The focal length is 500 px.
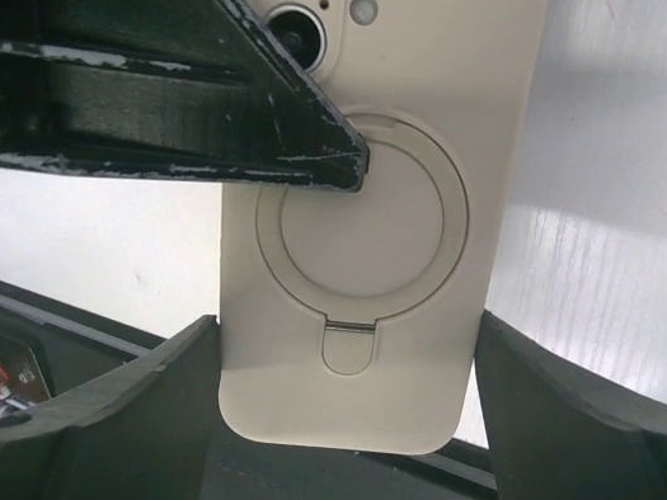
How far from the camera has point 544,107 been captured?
0.553 feet

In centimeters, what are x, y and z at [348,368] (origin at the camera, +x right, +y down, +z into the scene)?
(0.4, 3.4, 14.0)

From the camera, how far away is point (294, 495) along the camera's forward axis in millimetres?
337

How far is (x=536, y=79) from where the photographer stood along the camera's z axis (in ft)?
0.55

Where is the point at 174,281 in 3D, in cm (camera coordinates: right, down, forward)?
(-9.6, 1.9, 30.5)

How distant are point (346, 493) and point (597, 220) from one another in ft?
0.76

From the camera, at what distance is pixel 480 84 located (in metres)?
0.12

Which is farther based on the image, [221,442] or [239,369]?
[221,442]

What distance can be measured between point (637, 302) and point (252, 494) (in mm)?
298

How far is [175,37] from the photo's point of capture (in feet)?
0.35

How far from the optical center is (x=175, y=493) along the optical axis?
103 millimetres

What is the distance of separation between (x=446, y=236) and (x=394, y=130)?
0.03m

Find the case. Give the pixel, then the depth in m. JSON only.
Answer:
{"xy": [372, 226], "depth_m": 0.128}

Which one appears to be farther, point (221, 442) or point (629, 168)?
point (221, 442)

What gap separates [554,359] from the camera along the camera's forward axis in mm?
100

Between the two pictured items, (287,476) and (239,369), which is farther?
(287,476)

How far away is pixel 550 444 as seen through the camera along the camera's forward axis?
0.09 meters

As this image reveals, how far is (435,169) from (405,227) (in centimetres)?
1.6
